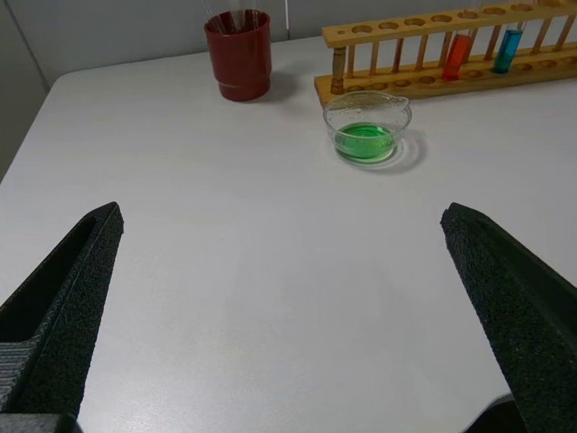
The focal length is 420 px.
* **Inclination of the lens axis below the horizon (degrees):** 45°
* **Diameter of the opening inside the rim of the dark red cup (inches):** 2.8 inches
